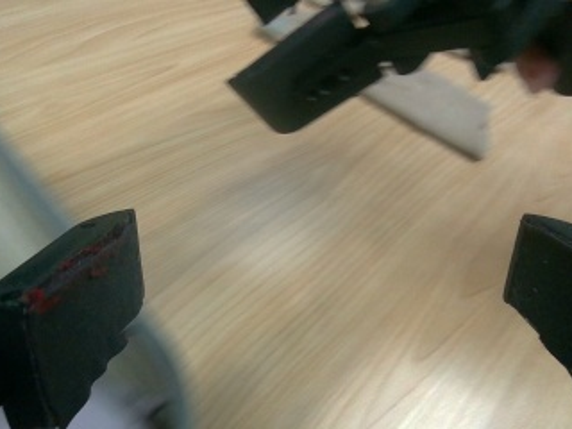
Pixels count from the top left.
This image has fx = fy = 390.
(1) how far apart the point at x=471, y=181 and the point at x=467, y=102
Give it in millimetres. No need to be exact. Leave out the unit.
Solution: 108
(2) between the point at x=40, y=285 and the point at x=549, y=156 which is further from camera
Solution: point at x=549, y=156
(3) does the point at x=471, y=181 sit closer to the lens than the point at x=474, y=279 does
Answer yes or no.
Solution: no
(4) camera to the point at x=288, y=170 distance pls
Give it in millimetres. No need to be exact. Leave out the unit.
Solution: 280
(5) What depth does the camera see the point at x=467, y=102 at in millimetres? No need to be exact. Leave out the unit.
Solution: 376
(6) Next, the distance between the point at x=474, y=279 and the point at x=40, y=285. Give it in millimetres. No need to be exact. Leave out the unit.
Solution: 259
